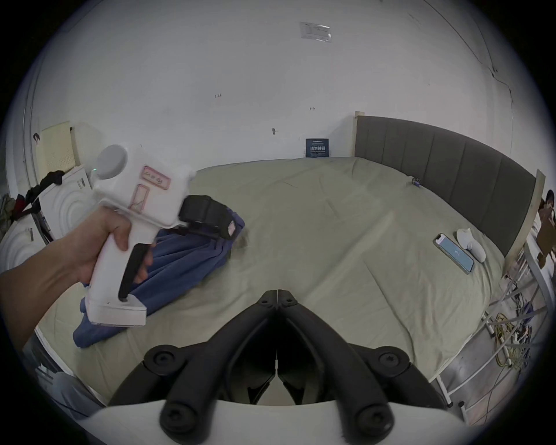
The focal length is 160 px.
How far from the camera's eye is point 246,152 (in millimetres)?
1025

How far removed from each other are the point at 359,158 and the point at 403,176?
398 mm

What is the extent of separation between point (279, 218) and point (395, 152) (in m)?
0.73

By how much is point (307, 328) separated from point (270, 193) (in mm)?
497

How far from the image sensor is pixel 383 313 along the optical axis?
19.9cm

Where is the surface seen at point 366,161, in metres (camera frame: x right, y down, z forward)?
(0.515, -0.354, 0.825)

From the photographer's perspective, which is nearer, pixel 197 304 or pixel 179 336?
pixel 179 336

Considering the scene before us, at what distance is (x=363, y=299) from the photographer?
0.23 m

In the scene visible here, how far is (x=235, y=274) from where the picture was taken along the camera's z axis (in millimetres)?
282

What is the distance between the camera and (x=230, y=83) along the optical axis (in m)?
0.75

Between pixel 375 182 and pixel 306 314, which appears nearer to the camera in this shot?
pixel 306 314

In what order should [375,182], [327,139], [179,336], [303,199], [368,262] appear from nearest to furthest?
1. [179,336]
2. [368,262]
3. [303,199]
4. [375,182]
5. [327,139]

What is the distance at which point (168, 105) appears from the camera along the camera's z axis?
73.2 cm

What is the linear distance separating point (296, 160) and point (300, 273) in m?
0.81

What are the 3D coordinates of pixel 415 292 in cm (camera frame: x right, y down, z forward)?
(25.2, 12.7, 21.4)

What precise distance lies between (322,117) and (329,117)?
5.6 cm

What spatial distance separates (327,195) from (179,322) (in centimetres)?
51.2

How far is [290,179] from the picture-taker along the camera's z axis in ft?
2.11

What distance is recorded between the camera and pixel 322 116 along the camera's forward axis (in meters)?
0.96

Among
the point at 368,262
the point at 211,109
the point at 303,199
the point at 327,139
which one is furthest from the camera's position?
the point at 327,139

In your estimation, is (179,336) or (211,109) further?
(211,109)

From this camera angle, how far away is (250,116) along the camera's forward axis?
2.946 feet

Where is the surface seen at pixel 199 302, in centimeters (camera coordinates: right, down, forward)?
(-13.0, 13.2, 23.4)
